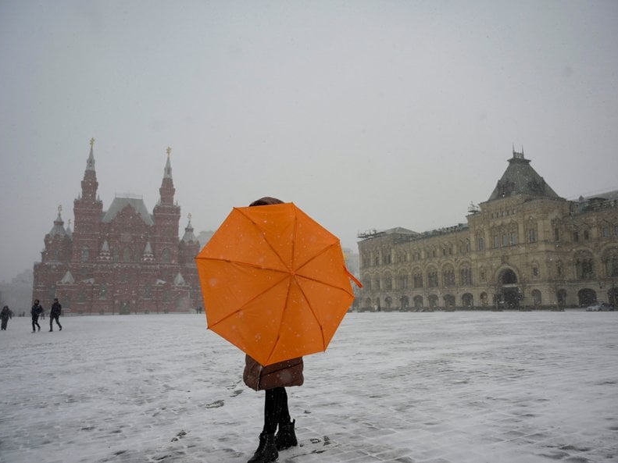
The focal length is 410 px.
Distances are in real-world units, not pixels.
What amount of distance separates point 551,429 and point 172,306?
6754 centimetres

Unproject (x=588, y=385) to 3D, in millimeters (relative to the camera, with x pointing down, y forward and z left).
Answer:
(2070, 5456, -3756)

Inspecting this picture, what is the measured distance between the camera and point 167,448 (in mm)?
3692

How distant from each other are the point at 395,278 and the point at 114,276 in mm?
44220

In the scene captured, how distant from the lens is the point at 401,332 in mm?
16343

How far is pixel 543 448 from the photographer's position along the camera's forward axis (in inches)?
132

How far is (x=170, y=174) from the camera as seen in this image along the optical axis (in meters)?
72.7

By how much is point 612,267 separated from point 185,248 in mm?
62545

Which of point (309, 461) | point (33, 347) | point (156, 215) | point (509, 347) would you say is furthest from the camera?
point (156, 215)

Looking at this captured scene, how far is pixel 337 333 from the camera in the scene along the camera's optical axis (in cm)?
1743

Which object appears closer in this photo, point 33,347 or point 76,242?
point 33,347

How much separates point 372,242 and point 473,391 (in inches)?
2644

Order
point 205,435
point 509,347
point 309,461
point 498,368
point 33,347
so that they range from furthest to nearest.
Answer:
1. point 33,347
2. point 509,347
3. point 498,368
4. point 205,435
5. point 309,461

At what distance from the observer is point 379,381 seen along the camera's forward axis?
6408mm

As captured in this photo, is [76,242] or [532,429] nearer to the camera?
[532,429]

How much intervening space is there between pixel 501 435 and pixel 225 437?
259 cm

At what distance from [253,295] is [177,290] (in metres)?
67.3

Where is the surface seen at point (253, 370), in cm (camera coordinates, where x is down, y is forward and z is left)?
(116, 340, 46)

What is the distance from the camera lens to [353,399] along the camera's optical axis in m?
5.31

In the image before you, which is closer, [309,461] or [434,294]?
[309,461]

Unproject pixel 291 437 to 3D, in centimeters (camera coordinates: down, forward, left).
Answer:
(183, 363, 15)

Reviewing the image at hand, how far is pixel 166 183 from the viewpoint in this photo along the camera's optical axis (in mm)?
71906

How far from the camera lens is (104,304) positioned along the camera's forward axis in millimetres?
61350
